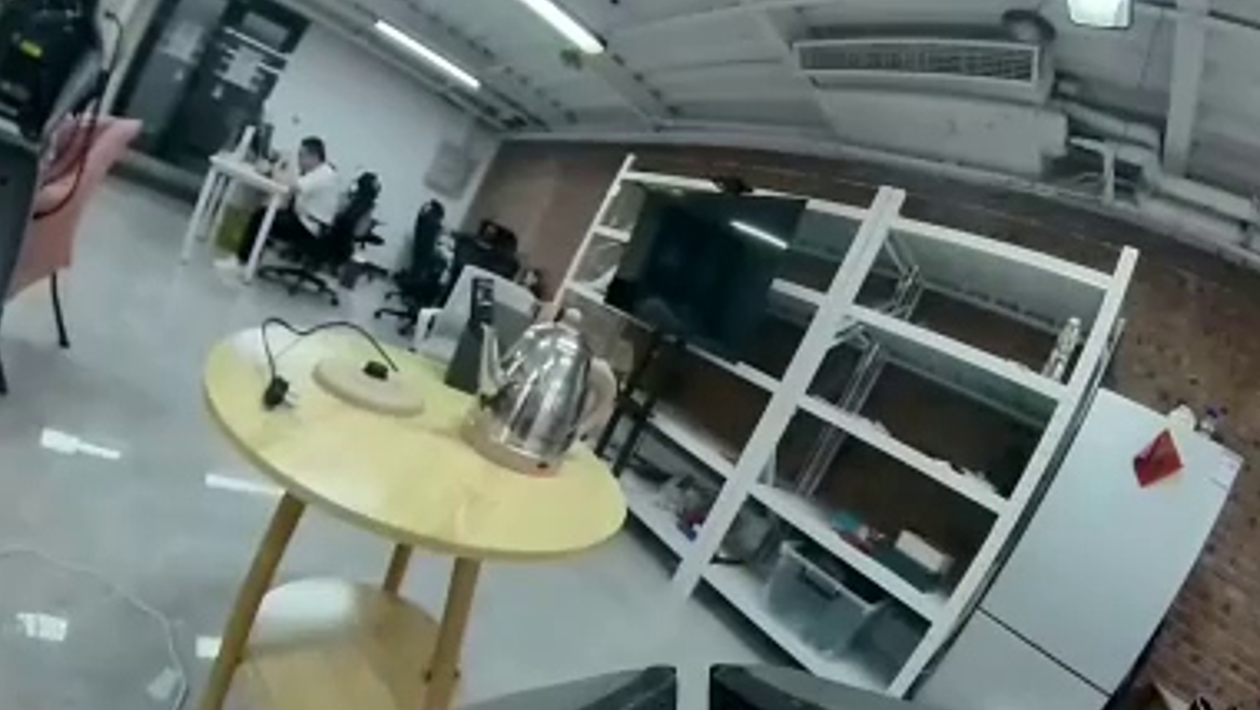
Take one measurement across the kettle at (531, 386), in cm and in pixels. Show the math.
Physical span ≈ 14.6 cm
Opposite edges: (504, 360), (581, 432)
Apparent span = √((581 − 504)² + (432 − 360)²) = 105 px
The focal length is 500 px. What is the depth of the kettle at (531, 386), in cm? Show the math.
Distance = focal length × physical span / apparent span = 500 × 14.6 / 105 = 69.5 cm
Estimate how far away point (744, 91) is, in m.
3.418
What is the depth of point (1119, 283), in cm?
134.5
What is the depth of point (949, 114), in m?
2.021
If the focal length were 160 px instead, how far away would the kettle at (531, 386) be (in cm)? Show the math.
Distance = focal length × physical span / apparent span = 160 × 14.6 / 105 = 22.2 cm
